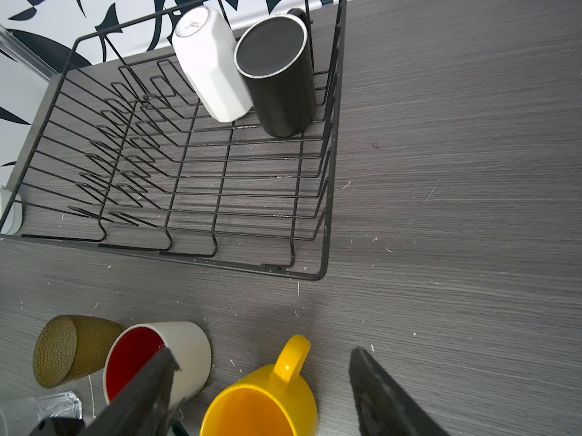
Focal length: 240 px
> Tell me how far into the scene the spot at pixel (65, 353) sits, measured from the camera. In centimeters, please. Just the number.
24.9
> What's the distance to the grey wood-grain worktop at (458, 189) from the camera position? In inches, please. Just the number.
11.5
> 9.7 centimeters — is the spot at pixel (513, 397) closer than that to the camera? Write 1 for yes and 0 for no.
0
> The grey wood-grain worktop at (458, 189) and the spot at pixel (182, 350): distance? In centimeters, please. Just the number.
34.0
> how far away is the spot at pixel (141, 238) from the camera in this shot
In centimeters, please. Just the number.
37.0
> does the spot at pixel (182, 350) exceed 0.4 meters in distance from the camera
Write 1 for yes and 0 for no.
0
